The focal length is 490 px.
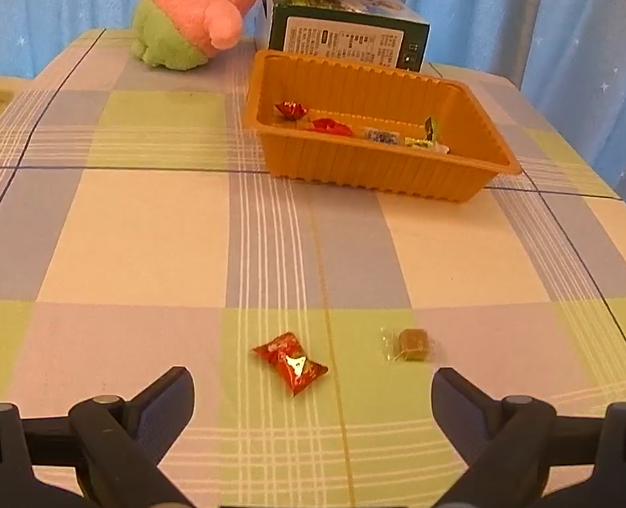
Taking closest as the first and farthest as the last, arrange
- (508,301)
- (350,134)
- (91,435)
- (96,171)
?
1. (91,435)
2. (508,301)
3. (96,171)
4. (350,134)

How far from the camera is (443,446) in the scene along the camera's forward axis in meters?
0.29

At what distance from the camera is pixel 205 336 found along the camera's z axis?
330 millimetres

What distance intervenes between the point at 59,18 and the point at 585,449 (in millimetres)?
1223

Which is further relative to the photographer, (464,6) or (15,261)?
(464,6)

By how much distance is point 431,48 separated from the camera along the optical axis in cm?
92.0

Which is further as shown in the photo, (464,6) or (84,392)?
(464,6)

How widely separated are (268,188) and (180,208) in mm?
89

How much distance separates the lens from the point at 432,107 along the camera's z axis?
23.33 inches

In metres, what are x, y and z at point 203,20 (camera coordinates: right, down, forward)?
(-0.140, -0.300, 0.568)

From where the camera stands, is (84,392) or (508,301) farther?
(508,301)

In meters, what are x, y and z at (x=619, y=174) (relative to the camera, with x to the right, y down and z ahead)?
(0.746, -0.195, 1.018)

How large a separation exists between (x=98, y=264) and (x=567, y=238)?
18.50 inches

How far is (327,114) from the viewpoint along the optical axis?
1.929ft

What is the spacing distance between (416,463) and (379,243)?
0.20m

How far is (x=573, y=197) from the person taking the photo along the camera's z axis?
1.831 feet

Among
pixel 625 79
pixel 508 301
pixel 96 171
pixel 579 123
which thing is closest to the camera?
pixel 508 301

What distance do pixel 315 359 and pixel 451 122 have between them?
0.38 m

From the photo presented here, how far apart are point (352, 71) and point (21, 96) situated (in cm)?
42.3

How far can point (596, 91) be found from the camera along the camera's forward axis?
85.7cm

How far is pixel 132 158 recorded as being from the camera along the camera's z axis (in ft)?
1.52

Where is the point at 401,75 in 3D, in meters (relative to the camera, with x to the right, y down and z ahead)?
(0.109, -0.221, 0.571)

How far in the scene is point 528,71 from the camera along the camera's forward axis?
0.89 metres
